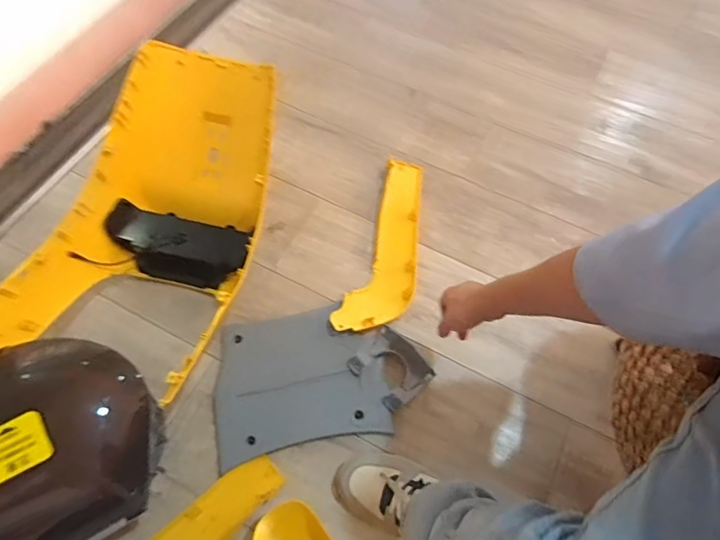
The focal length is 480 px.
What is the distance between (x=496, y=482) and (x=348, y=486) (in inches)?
9.56

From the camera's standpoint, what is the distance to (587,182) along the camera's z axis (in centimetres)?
107.9

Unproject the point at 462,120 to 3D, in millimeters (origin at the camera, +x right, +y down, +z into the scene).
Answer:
(251, -367, 1176)

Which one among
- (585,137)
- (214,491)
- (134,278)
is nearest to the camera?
(214,491)

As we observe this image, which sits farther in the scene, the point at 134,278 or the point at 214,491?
the point at 134,278

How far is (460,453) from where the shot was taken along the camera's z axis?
0.809 m

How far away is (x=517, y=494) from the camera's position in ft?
2.529

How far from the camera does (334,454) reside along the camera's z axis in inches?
31.63

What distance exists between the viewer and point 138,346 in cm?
88.1

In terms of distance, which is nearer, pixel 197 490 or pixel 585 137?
pixel 197 490

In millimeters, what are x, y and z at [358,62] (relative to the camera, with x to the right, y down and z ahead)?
(-3, -550, 1280)

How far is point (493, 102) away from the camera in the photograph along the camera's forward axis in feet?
3.980

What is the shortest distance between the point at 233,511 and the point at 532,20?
1.429 m

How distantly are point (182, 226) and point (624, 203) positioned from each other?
0.928 metres

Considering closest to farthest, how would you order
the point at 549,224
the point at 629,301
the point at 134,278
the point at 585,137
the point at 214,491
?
1. the point at 629,301
2. the point at 214,491
3. the point at 134,278
4. the point at 549,224
5. the point at 585,137

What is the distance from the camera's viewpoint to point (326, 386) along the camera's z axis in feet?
2.726

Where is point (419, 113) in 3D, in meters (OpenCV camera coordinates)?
(0.148, -0.385, 1.186)

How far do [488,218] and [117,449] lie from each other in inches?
31.50

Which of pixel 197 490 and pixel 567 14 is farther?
pixel 567 14

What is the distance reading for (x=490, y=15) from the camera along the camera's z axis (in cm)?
137.7

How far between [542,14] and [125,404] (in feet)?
4.755

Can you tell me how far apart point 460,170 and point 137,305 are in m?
0.737

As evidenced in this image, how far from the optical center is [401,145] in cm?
112.7
